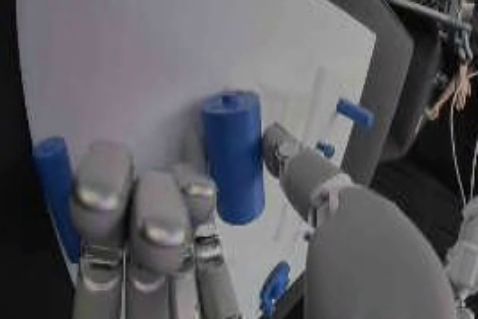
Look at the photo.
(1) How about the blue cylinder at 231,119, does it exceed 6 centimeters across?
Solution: No
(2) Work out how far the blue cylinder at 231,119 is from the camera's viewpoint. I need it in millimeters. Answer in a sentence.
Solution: The z-distance from the camera to the blue cylinder at 231,119 is 122 millimeters.
